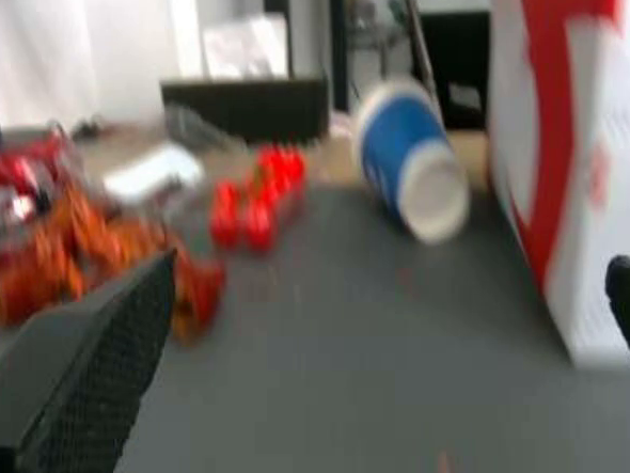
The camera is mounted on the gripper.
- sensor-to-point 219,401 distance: 27 cm.
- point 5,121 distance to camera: 98 cm.
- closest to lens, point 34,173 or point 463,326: Point 463,326.
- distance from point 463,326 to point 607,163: 11 cm.
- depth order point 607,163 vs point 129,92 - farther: Point 129,92.
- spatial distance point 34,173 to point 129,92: 35 cm.
